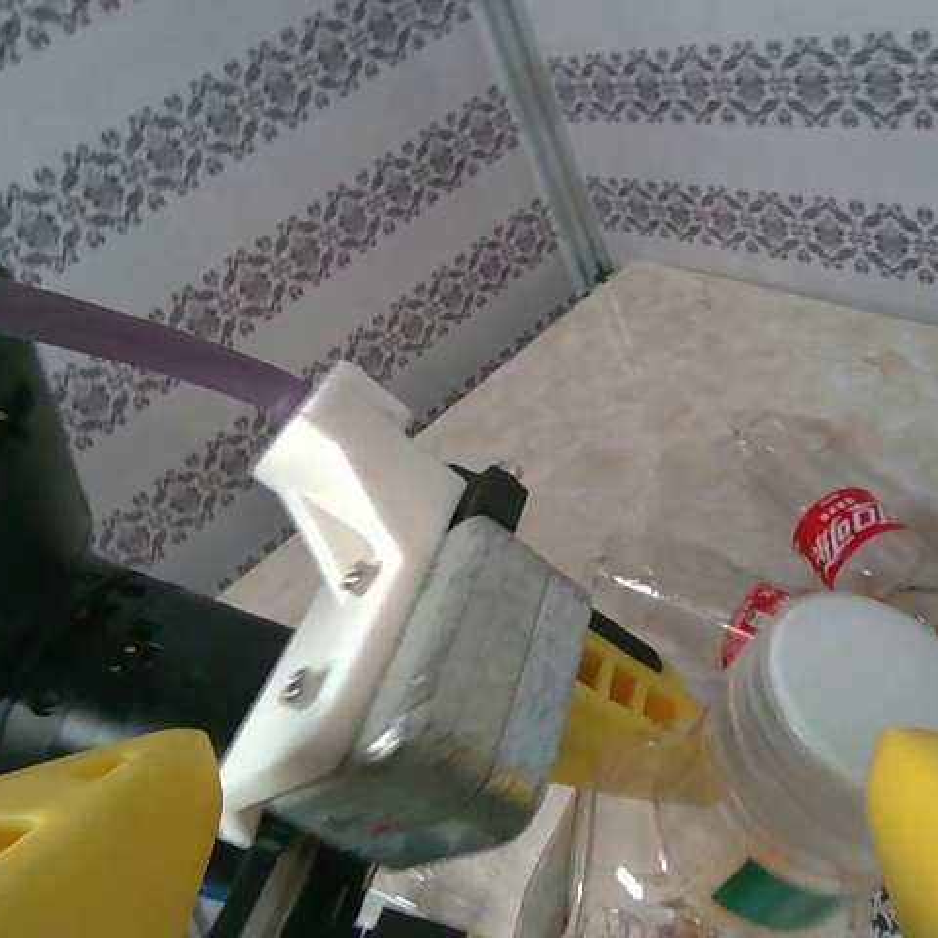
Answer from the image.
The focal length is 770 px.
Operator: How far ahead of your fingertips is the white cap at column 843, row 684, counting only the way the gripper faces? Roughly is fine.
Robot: 2 cm
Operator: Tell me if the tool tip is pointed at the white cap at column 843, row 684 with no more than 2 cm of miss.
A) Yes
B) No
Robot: B)
